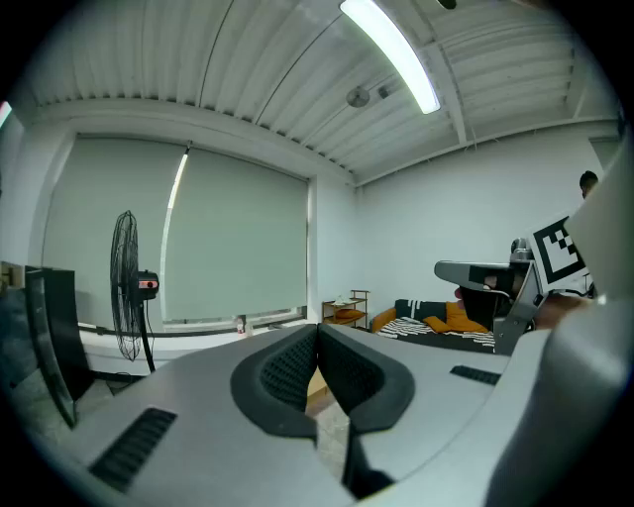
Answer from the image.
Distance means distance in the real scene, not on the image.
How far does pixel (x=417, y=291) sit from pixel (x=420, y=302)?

0.18 metres

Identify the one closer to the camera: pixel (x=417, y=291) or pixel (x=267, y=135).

pixel (x=267, y=135)

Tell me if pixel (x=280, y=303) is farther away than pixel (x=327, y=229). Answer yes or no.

no

